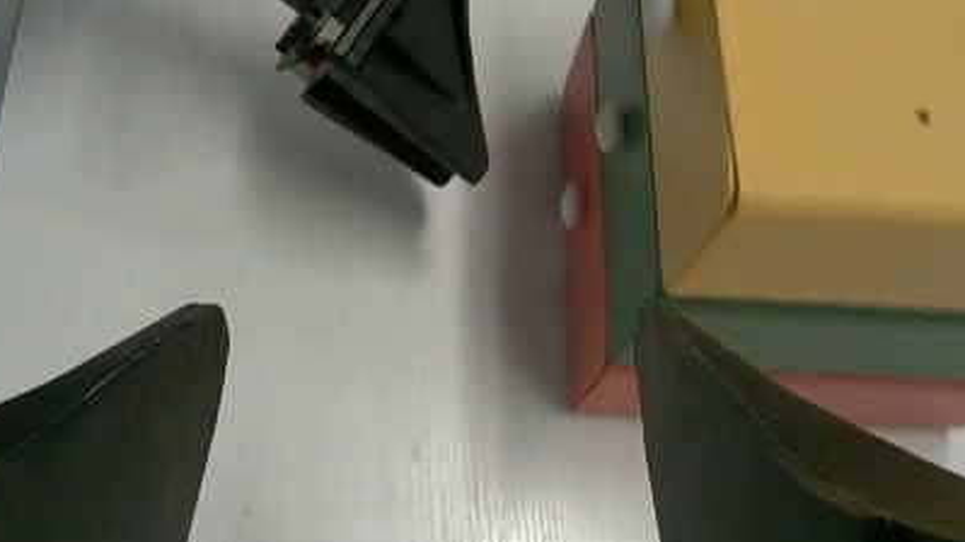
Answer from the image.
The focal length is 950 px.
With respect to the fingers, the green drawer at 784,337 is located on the right.
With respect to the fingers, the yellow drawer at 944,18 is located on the right.
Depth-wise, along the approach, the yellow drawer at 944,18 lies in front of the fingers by 15.9 centimeters.
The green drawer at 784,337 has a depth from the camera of 35.0 centimeters.
